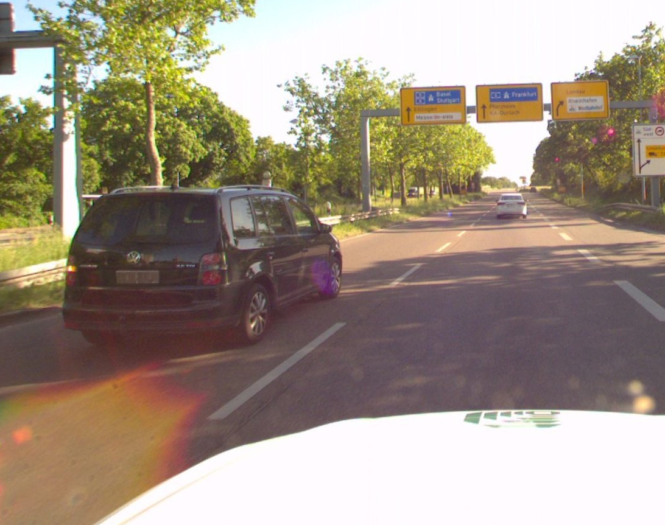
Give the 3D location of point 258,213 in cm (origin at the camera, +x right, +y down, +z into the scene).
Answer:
(-72, -55, 690)

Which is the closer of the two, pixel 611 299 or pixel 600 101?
pixel 611 299

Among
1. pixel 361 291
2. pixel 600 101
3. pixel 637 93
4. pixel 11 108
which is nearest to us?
pixel 361 291

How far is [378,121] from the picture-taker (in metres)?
38.3

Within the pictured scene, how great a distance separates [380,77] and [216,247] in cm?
3367

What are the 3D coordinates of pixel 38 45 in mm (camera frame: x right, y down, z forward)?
(-7681, -6017, 18655)

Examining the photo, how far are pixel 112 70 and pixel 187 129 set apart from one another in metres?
43.3

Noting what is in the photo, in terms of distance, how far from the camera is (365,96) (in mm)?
38956

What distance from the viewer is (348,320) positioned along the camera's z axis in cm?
761

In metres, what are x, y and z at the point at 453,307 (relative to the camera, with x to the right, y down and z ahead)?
(1.67, 0.62, 8.04)

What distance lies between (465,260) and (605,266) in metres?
3.30

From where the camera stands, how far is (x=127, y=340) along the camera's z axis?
5434mm

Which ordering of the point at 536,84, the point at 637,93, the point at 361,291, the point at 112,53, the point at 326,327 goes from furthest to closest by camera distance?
the point at 637,93 → the point at 536,84 → the point at 112,53 → the point at 361,291 → the point at 326,327

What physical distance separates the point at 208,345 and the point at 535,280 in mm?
6132

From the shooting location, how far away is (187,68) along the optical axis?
63.7 ft

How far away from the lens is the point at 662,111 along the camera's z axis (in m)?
31.2

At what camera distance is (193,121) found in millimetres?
64862

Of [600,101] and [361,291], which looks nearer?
[361,291]

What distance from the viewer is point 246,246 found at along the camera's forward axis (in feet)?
21.4

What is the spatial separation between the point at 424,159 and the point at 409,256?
44407 mm

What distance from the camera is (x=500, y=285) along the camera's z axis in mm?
9627

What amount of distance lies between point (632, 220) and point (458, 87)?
36.6 feet

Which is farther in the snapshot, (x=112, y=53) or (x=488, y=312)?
(x=112, y=53)
